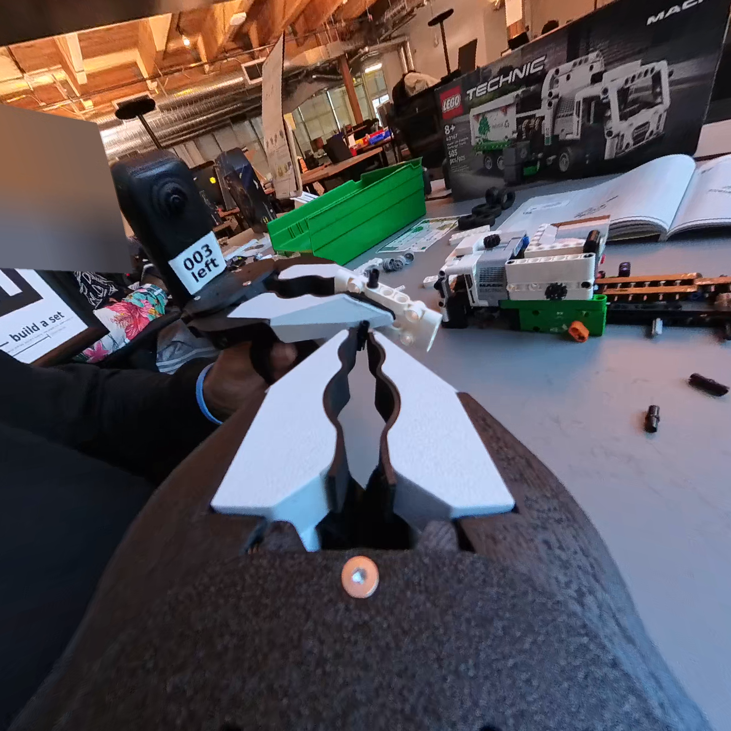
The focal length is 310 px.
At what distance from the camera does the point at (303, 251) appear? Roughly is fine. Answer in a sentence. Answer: The camera is 22 in from the point at (303, 251).
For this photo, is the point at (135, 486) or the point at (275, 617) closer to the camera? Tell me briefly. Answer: the point at (275, 617)
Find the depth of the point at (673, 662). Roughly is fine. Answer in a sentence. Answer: It's 4 in away.
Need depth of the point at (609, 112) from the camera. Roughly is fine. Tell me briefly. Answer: Roughly 17 in from the viewpoint.
